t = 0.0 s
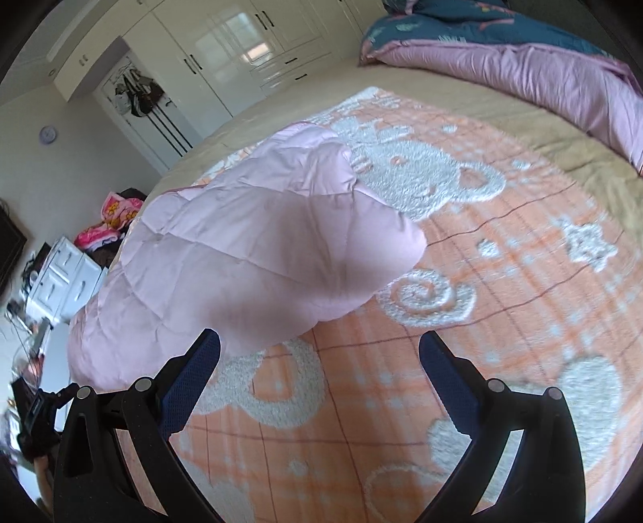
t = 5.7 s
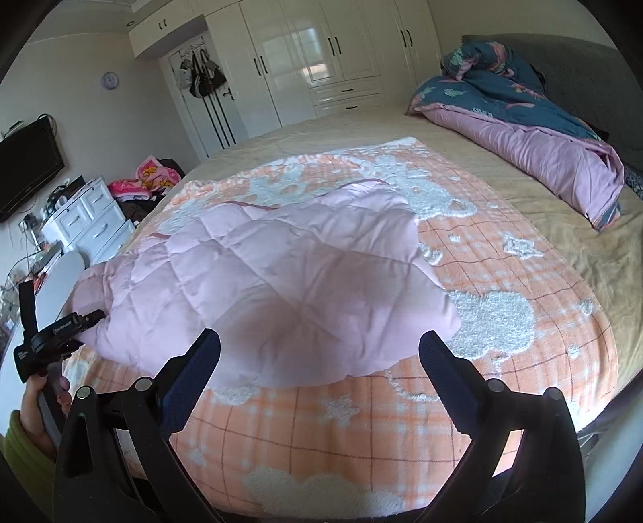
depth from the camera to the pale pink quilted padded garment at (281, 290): 22.4 cm
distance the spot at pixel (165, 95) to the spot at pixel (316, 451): 381.0 cm
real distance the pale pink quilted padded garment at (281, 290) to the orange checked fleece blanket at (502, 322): 23.3 cm
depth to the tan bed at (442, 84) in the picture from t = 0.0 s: 42.5 cm
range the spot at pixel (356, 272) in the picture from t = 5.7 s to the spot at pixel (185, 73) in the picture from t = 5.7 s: 364.4 cm
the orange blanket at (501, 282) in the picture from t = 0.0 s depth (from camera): 14.8 cm
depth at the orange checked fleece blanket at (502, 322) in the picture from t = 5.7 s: 20.3 cm
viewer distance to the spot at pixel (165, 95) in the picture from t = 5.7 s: 224.4 cm
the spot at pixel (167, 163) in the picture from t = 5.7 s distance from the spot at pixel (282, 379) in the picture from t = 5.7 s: 260.1 cm
